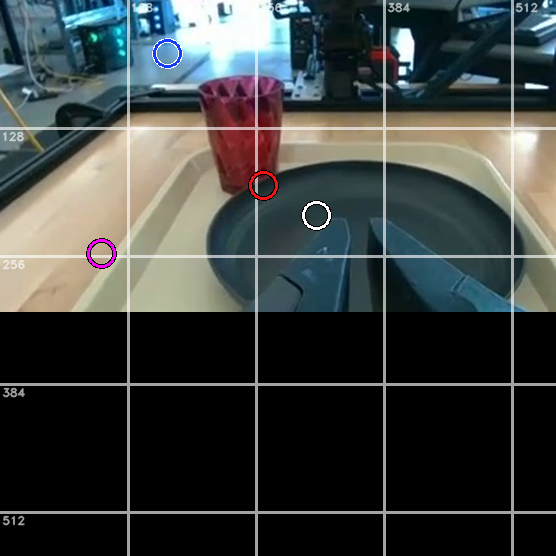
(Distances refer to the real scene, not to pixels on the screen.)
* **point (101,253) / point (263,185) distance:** 6.2 inches
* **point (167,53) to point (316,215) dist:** 190.4 inches
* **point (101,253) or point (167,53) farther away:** Point (167,53)
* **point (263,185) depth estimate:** 17.5 inches
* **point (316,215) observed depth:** 16.8 inches
